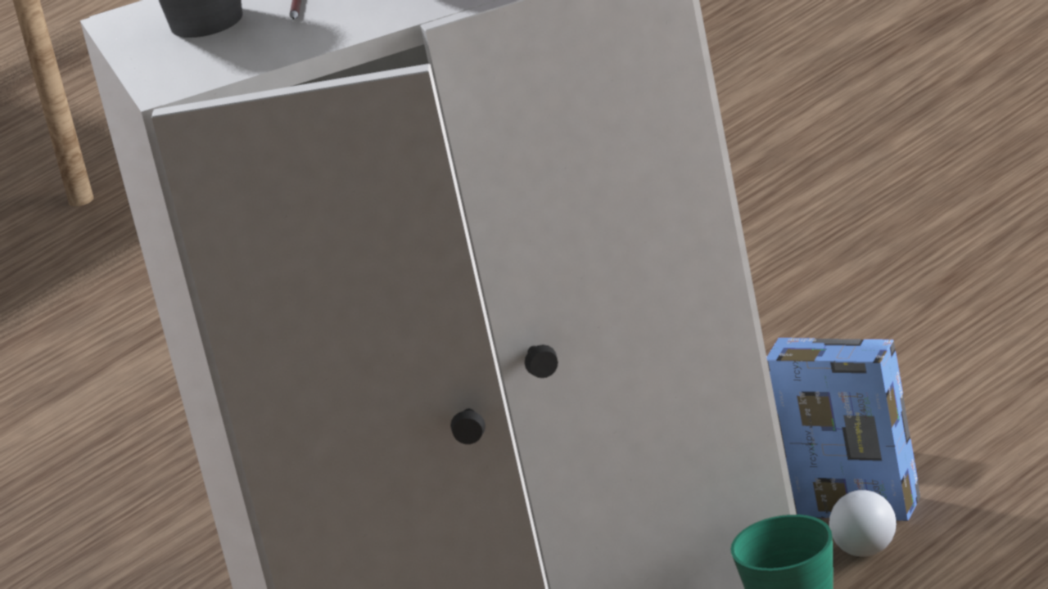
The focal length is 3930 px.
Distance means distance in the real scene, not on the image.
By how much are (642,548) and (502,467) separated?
0.685ft

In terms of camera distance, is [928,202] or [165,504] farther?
[928,202]

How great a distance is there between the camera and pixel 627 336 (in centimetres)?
320.0

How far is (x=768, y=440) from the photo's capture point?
3.282 m

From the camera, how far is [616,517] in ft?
10.710

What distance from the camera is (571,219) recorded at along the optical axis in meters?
3.141

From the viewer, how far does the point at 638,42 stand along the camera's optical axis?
10.167 feet

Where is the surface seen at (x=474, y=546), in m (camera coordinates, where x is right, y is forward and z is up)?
(-0.040, 3.163, -0.203)

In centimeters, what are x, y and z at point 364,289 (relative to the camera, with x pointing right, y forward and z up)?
(-12.4, 305.6, 0.4)

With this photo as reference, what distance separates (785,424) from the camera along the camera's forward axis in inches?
133.93

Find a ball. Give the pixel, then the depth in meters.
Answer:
(862,523), 3.335 meters

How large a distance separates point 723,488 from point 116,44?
2.069 ft

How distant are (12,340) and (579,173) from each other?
1098mm

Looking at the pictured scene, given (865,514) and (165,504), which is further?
(165,504)

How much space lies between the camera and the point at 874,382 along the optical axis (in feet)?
10.976

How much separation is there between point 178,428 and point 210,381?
2.286 feet

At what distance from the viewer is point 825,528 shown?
3252mm
